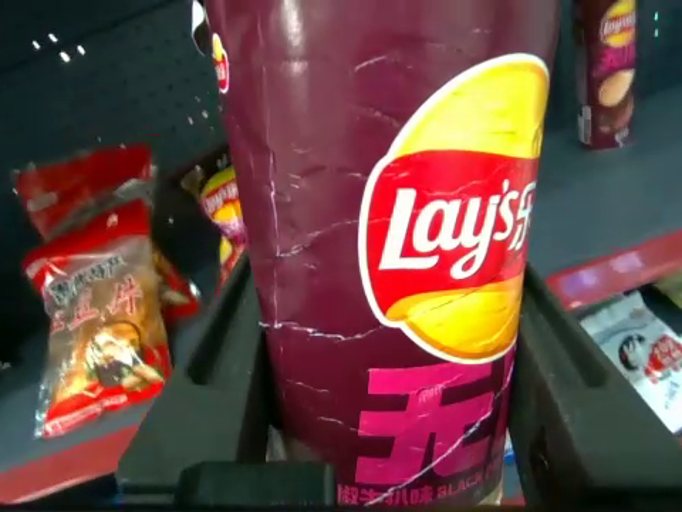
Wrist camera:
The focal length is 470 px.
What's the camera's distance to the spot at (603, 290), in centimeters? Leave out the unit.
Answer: 43.3
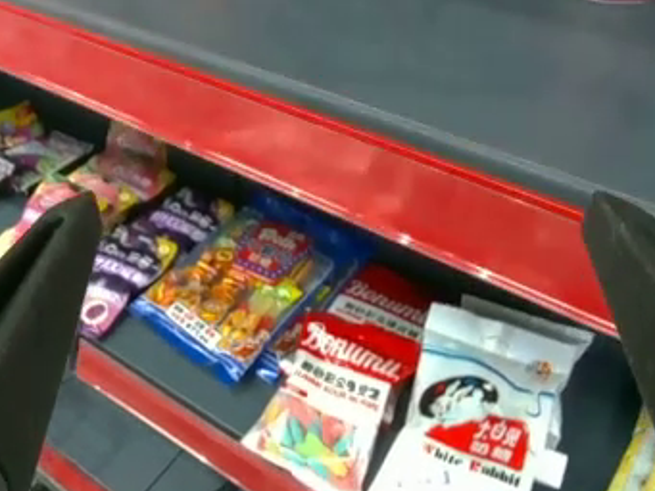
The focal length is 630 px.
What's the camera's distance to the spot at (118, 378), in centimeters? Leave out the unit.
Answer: 67.0
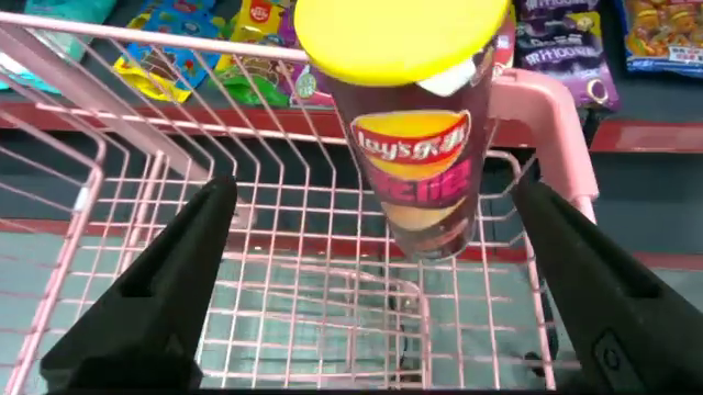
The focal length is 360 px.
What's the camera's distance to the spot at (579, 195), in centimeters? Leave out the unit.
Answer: 17.3
